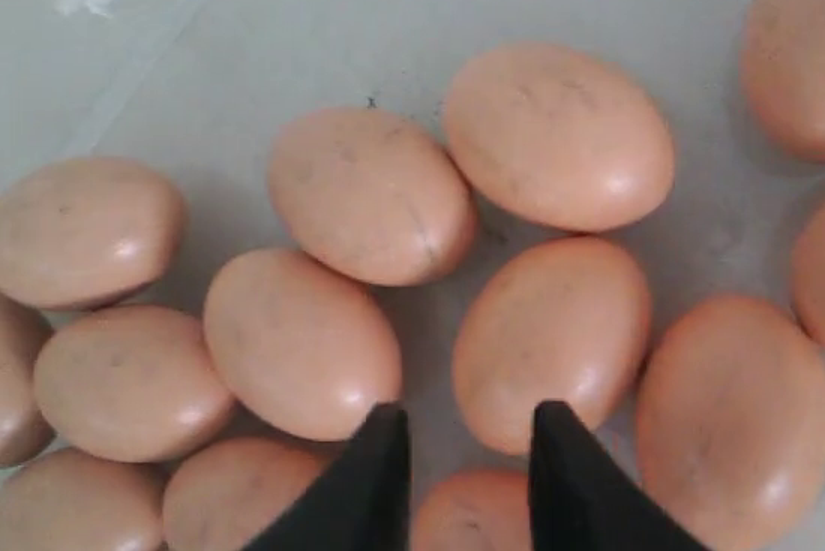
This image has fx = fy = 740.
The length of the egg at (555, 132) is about 0.058 m.
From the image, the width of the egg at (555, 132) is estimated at 0.041 m.
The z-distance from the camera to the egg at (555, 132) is 0.163 m.
